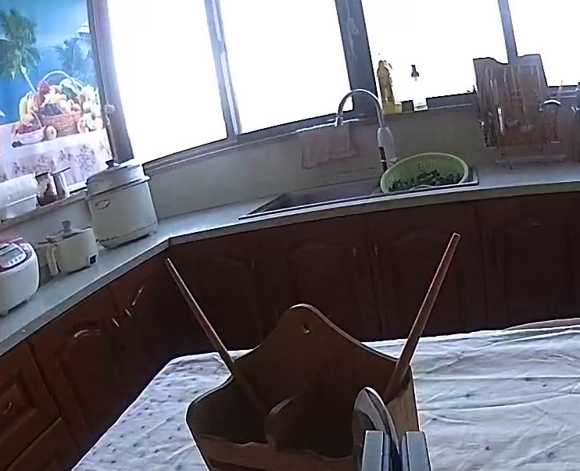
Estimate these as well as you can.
the surface at (299,5) depth value ... 2.12 m
estimated depth of the surface at (191,408) ... 0.32 m
the surface at (1,247) depth ... 1.26 m
